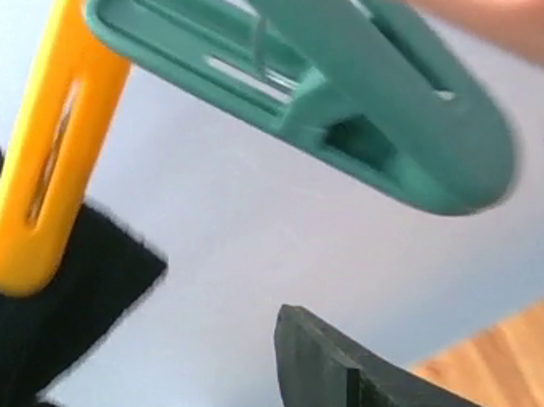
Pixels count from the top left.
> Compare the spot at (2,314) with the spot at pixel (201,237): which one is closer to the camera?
spot at (2,314)
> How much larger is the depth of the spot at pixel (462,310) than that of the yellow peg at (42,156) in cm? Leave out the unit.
56.7
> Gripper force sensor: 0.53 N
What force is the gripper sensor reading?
The gripper force sensor reads 0.53 N.
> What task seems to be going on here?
handling clothes pegs
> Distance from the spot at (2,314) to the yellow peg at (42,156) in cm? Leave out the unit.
3.4
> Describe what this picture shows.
A blurry close-up shows a teal clothes peg across the top, a yellow-orange one at the left, and dark shapes at the left and bottom against a pale surface.
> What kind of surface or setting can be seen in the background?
There is a smooth, pale bluish-white surface, with something brown that looks like wood at the lower right.
